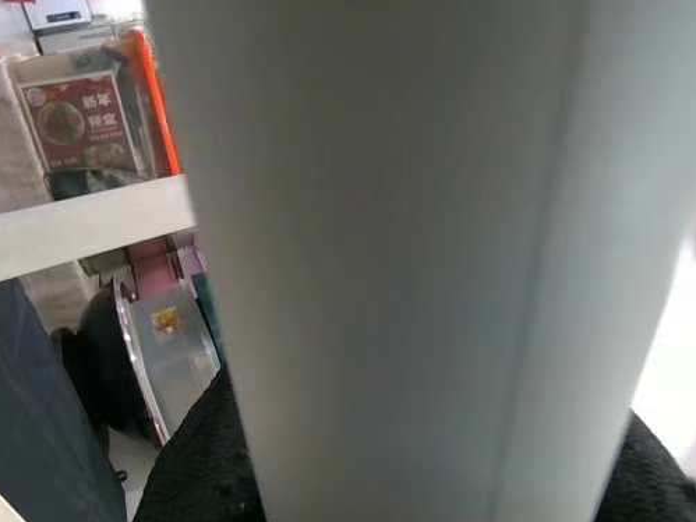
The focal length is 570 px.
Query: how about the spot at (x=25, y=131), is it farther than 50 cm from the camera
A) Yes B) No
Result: A
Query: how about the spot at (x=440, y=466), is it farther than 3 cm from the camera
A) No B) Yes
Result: B
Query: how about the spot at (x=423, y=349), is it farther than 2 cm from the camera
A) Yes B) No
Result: A
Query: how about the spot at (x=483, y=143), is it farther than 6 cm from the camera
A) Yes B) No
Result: B
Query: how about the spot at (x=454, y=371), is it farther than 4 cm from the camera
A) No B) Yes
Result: B
